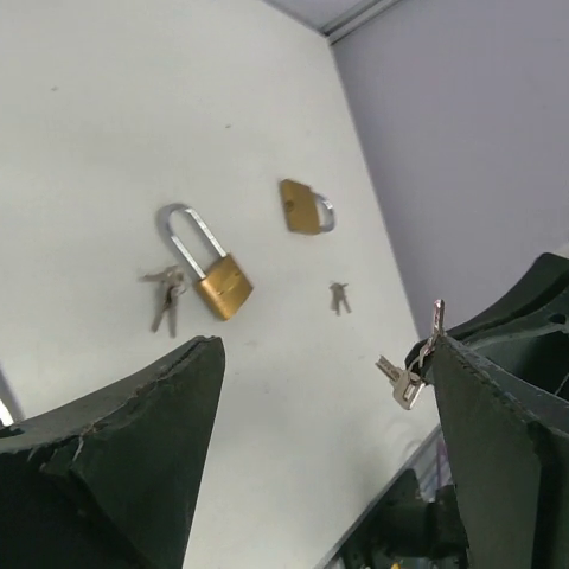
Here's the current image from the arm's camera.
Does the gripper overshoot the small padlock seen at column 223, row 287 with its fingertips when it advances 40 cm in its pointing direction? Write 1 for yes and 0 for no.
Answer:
1
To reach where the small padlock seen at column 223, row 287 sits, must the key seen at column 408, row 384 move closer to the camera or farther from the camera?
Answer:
farther
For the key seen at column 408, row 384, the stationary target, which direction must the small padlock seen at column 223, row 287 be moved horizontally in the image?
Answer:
right
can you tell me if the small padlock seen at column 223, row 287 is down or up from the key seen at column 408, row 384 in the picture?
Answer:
up
